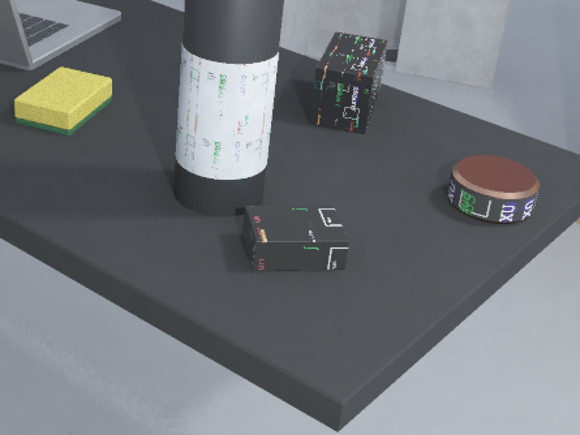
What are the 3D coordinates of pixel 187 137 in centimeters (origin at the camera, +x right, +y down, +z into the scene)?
(-9.5, -7.4, 98.1)

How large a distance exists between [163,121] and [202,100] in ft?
0.745

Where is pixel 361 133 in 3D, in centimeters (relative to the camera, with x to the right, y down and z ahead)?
(7.9, -9.3, 119.4)

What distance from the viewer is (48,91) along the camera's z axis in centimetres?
114.0

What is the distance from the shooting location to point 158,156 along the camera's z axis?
1.098m

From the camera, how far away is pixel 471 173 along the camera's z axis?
106.0 cm

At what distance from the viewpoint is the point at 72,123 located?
43.88 inches

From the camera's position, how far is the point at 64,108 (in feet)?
3.636

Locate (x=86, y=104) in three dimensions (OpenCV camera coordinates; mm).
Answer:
(-218, -121, 1138)

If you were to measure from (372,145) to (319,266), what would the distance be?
26.7 cm

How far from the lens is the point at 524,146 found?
1210 millimetres

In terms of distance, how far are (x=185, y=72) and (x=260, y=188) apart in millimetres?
137

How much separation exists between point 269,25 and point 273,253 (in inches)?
7.78

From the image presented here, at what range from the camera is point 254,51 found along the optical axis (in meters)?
0.930

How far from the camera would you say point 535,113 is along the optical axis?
9.326 ft

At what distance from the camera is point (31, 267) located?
1984mm
